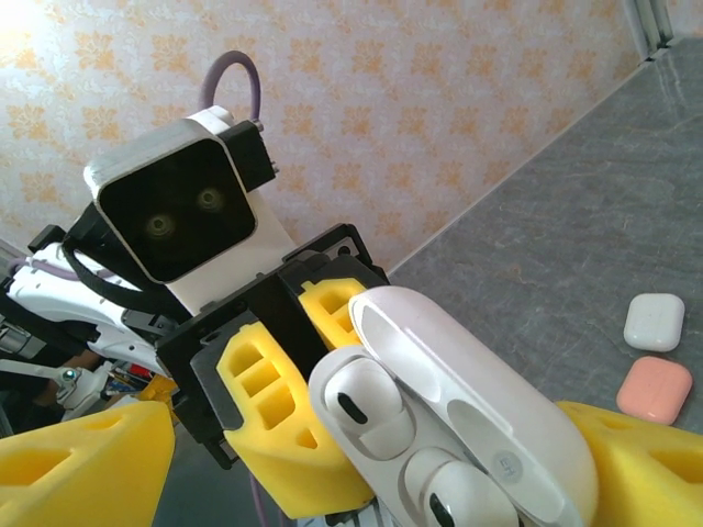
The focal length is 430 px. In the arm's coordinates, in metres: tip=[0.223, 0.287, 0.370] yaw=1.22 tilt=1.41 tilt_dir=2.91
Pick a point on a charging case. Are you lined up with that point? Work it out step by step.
Charging case: pixel (483, 439)
Going straight down, the gripper lands at: (357, 421)
Offset right in the picture ≈ 0.026 m
Offset up in the picture ≈ -0.012 m
Picture right, in the arm's axes = (cos(yaw), sin(yaw)) = (cos(1.22), sin(1.22)) = (0.344, 0.939)
Picture up, in the arm's axes = (-sin(yaw), cos(yaw)) = (-0.939, 0.344)
Move = offset right × picture right + offset up × picture up = 0.026 × (0.344, 0.939) + (-0.012) × (-0.939, 0.344) = (0.020, 0.020) m
New position = tip + move = (0.223, 0.287) + (0.020, 0.020) = (0.243, 0.307) m
Length of the move = √(0.020² + 0.020²) = 0.028 m
Lined up (within 0.02 m)? 0.028 ≥ 0.02, so no
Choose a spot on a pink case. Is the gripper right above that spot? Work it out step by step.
Pink case: pixel (654, 388)
Going straight down, the gripper lands at: (357, 421)
Offset right in the picture ≈ 0.068 m
Offset up in the picture ≈ 0.169 m
Picture right, in the arm's axes = (cos(yaw), sin(yaw)) = (cos(1.22), sin(1.22)) = (0.344, 0.939)
Picture up, in the arm's axes = (-sin(yaw), cos(yaw)) = (-0.939, 0.344)
Move = offset right × picture right + offset up × picture up = 0.068 × (0.344, 0.939) + 0.169 × (-0.939, 0.344) = (-0.135, 0.122) m
New position = tip + move = (0.223, 0.287) + (-0.135, 0.122) = (0.088, 0.409) m
Length of the move = √((-0.135)² + 0.122²) = 0.182 m
Lined up (within 0.02 m)? 0.182 ≥ 0.02, so no
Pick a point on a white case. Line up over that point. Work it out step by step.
White case: pixel (654, 322)
Going straight down, the gripper lands at: (357, 421)
Offset right in the picture ≈ 0.099 m
Offset up in the picture ≈ 0.227 m
Picture right, in the arm's axes = (cos(yaw), sin(yaw)) = (cos(1.22), sin(1.22)) = (0.344, 0.939)
Picture up, in the arm's axes = (-sin(yaw), cos(yaw)) = (-0.939, 0.344)
Move = offset right × picture right + offset up × picture up = 0.099 × (0.344, 0.939) + 0.227 × (-0.939, 0.344) = (-0.179, 0.171) m
New position = tip + move = (0.223, 0.287) + (-0.179, 0.171) = (0.044, 0.458) m
Length of the move = √((-0.179)² + 0.171²) = 0.248 m
Lined up before moving (within 0.02 m)? 0.248 ≥ 0.02, so no
